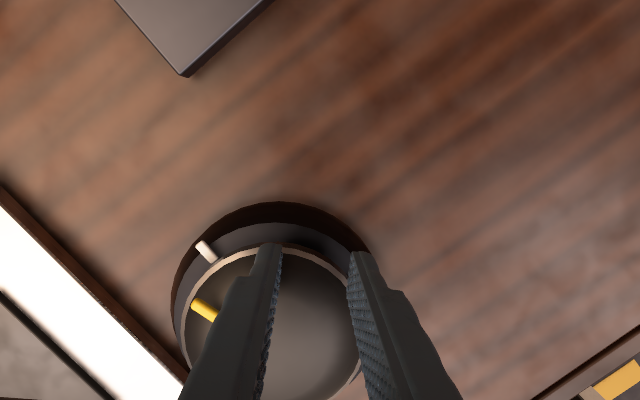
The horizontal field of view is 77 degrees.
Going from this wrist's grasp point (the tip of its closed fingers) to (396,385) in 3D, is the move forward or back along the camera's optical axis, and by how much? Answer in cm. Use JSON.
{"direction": "back", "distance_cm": 10.3}

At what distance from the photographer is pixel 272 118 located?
244 millimetres

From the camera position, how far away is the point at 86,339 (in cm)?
25.4

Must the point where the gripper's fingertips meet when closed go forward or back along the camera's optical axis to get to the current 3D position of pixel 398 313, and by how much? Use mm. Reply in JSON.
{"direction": "back", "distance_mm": 66}

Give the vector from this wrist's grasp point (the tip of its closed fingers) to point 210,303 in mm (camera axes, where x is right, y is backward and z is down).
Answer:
(-54, -5, 19)

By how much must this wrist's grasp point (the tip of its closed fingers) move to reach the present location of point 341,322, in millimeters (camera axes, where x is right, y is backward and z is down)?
(14, -8, 29)

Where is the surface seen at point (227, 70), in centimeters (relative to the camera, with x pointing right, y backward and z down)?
(-5.5, -23.9, -7.6)

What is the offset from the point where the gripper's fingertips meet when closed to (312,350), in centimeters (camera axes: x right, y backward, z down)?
(-0.1, -0.7, 4.3)

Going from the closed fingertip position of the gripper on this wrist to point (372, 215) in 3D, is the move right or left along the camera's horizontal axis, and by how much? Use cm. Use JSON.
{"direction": "right", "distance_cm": 3.6}

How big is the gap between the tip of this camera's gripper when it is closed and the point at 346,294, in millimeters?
21

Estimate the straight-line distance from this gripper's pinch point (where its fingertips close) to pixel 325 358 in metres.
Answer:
0.05

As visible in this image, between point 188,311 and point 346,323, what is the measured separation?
3.37 inches

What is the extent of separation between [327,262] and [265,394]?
7.8 centimetres

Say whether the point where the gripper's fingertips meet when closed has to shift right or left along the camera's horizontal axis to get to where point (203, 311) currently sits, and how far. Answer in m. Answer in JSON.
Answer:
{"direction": "left", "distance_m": 0.055}

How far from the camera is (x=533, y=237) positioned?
0.857 ft

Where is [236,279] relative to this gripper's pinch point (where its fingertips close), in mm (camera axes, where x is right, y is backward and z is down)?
(-29, 52, -5)

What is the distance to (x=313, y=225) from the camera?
0.23m

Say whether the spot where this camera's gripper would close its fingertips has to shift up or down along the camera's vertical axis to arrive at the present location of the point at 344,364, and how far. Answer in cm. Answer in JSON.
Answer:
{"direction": "down", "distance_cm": 5.4}

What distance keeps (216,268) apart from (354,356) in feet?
0.29

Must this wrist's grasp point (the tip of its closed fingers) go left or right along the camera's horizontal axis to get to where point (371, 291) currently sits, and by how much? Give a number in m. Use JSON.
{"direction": "right", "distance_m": 0.023}
